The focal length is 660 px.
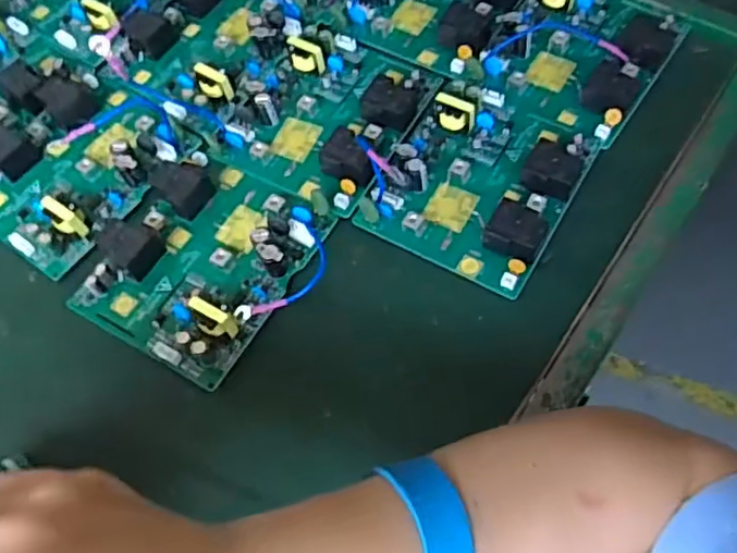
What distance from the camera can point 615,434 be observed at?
0.26m

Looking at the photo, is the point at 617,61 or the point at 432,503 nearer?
the point at 432,503

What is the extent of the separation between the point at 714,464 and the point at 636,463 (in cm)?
3.1

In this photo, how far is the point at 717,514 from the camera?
23.0 centimetres

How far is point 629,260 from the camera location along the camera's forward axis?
1.229ft

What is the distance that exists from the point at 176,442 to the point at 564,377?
21.3 cm

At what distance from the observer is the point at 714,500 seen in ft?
0.77

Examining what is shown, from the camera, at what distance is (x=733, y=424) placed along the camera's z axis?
1.23 metres

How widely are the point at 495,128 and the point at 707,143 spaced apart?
0.437ft

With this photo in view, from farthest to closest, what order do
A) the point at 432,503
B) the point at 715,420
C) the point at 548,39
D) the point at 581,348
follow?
the point at 715,420
the point at 548,39
the point at 581,348
the point at 432,503

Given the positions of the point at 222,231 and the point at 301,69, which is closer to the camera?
the point at 222,231

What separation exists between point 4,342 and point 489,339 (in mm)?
293

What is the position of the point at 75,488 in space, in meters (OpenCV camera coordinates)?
(-0.086, 0.062, 0.201)

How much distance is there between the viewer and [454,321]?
380 millimetres

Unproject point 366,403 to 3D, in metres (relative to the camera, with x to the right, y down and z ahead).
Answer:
(-0.001, 0.071, 0.371)

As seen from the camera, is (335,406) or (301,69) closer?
(335,406)

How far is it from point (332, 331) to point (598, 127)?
0.22 m

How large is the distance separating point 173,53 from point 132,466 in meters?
0.30

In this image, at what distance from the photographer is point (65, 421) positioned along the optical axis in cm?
38.0

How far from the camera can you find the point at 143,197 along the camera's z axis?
1.455ft

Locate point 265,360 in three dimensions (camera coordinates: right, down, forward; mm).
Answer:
(-59, 48, 383)

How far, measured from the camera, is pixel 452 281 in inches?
15.32

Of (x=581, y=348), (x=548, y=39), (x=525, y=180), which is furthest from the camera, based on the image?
(x=548, y=39)
